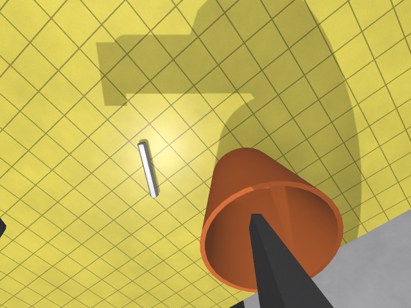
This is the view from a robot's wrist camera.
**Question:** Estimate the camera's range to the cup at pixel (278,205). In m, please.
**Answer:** approximately 0.192 metres

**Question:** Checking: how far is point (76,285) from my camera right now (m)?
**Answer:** approximately 0.260 metres

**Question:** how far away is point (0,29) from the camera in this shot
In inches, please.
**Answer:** approximately 6.2 inches

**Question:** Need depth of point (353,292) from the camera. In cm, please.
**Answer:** approximately 51.3 centimetres

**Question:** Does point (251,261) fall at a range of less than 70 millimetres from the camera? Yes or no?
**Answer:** no

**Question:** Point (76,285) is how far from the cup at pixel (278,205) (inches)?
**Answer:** approximately 10.1 inches

